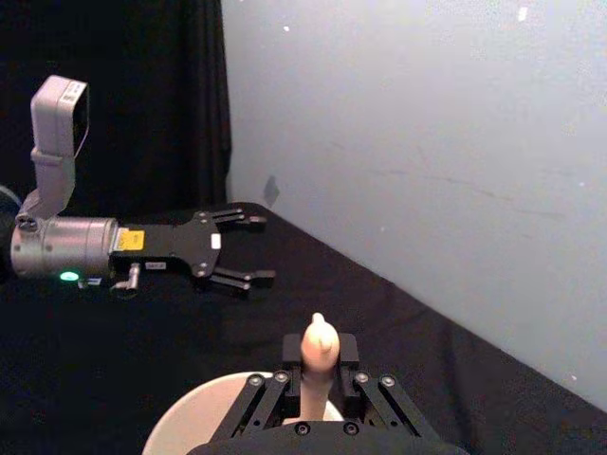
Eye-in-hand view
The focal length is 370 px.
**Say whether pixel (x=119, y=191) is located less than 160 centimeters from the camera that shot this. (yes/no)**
Yes.

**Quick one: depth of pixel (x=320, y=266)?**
61.5 centimeters.

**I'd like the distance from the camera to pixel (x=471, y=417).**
35.9 centimeters.

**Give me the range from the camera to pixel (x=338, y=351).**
14.6 centimeters.

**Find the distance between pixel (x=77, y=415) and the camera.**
33.1 centimeters.

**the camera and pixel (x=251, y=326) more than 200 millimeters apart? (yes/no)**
Yes.

